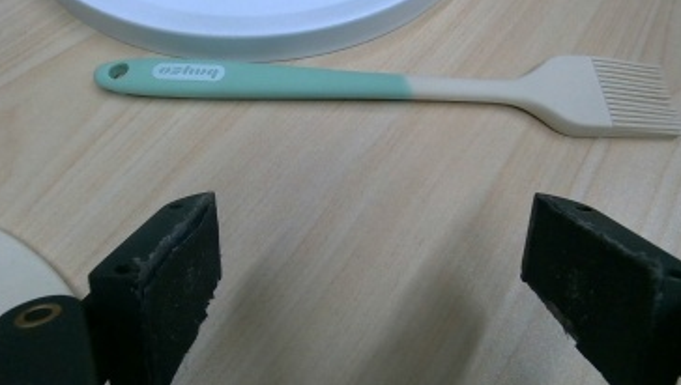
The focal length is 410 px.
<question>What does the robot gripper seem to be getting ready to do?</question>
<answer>Pick up the brush</answer>
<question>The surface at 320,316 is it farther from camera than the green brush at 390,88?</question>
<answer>no</answer>
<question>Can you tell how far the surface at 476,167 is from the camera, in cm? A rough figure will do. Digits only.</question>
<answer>14</answer>
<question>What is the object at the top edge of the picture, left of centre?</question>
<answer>It is a pale, round object with a smooth rim, only partly in view.</answer>
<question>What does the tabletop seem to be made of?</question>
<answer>Light wood or wood-effect laminate</answer>
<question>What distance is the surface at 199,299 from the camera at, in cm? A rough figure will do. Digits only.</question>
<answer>8</answer>
